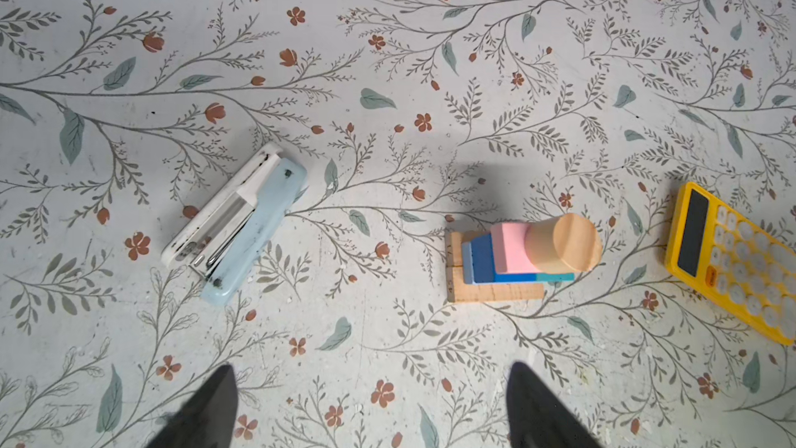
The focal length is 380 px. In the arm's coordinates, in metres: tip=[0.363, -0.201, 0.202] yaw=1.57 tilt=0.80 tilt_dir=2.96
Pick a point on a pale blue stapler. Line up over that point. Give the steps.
Pale blue stapler: pixel (234, 224)
Spot straight below the gripper: (319, 335)
Error right in the image ≈ -0.060 m
Error up in the image ≈ 0.068 m
Image right, in the arm's axes = (cos(yaw), sin(yaw)) = (cos(1.57), sin(1.57)) = (0.001, 1.000)
Image up, in the arm's axes = (-sin(yaw), cos(yaw)) = (-1.000, 0.001)
Move = error right * image right + error up * image up = -0.060 * (0.001, 1.000) + 0.068 * (-1.000, 0.001) = (-0.068, -0.060) m
Target = tip + move = (0.363, -0.201) + (-0.068, -0.060) = (0.295, -0.261) m
Length of the move = sqrt((-0.068)^2 + (-0.060)^2) = 0.091 m
Lined up before the move (within 0.02 m)? 0.091 >= 0.02, so no
